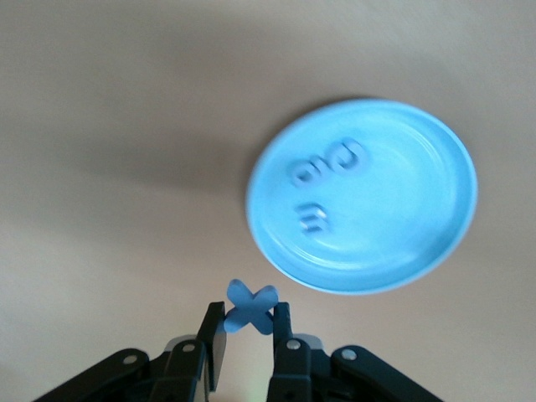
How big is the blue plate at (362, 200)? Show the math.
True size ≈ 19.6 cm
Edge pixels: (247, 196), (476, 196)
Size in pixels = 476 - 247 = 229 px
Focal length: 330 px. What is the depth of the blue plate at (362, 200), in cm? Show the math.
Distance = focal length · true size / size in pixels = 330 · 19.6 / 229 = 28.2 cm
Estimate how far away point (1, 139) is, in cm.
30.0
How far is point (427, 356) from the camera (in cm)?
41.0
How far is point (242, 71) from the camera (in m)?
0.26
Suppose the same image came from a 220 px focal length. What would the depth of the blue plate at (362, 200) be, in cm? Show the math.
Distance = focal length · true size / size in pixels = 220 · 19.6 / 229 = 18.8 cm
